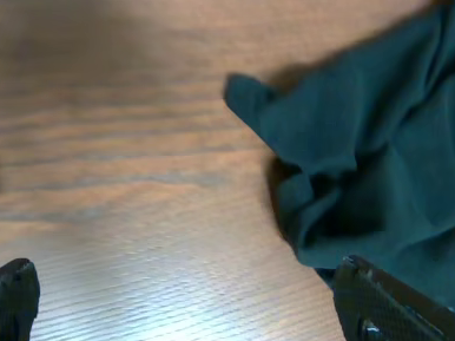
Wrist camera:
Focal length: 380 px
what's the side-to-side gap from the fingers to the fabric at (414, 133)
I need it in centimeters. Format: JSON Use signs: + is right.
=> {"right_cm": 16.3}
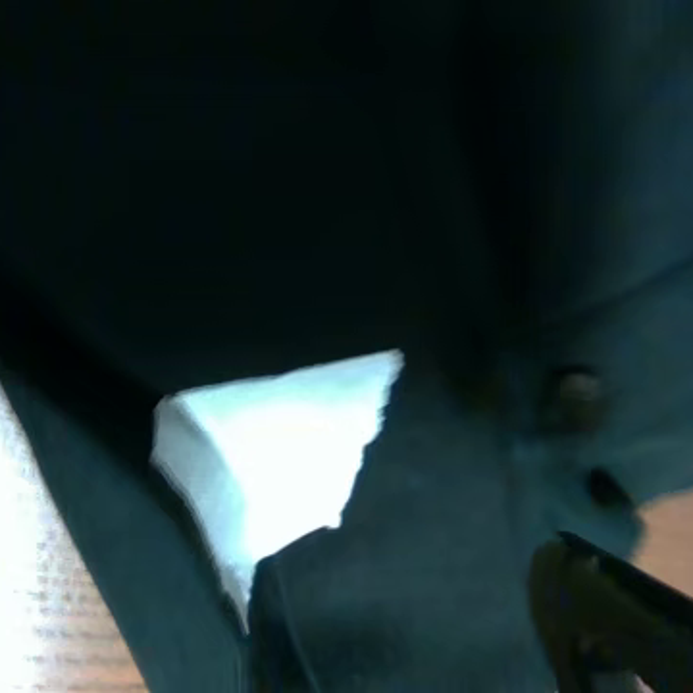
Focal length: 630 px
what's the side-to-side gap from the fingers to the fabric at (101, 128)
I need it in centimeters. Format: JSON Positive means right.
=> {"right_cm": -3.2}
